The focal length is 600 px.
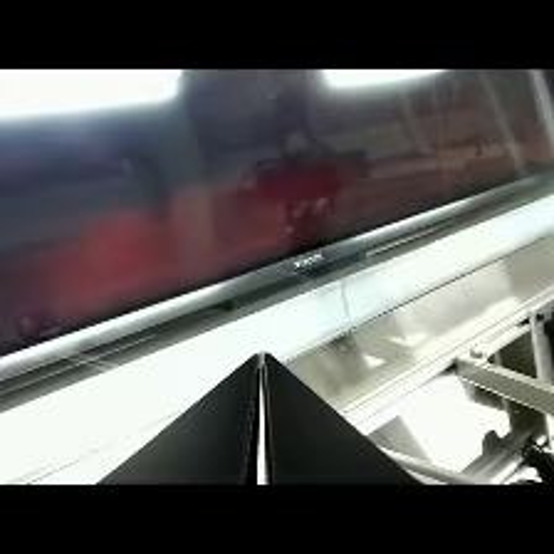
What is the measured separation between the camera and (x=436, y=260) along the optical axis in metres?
0.515

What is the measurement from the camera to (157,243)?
0.371 meters

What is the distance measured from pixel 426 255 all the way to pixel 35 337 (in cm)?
32.5

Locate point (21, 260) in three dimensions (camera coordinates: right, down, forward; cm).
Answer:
(-12.9, -1.4, 32.3)

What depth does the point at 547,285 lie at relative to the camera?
2.043 ft

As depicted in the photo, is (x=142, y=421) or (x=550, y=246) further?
(x=550, y=246)

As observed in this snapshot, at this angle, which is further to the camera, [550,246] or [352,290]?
[550,246]

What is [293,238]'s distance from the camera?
1.433 feet

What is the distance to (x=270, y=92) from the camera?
0.414 m

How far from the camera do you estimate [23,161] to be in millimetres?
320

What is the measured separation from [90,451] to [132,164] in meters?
0.169

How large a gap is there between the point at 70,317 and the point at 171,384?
7.3cm

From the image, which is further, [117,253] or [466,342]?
[466,342]

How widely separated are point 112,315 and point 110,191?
7.3 centimetres

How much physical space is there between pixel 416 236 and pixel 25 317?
0.334 metres

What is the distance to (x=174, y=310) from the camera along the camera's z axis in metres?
0.380

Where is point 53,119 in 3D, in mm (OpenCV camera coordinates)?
(-113, -92, 328)

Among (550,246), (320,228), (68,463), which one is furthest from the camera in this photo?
(550,246)

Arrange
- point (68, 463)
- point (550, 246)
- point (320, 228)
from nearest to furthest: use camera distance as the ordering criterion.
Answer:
point (68, 463) < point (320, 228) < point (550, 246)

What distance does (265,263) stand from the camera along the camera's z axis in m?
0.422

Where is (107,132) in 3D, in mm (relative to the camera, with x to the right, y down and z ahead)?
(-88, -90, 347)

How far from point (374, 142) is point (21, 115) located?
0.277m

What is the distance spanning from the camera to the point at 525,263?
1.987 ft
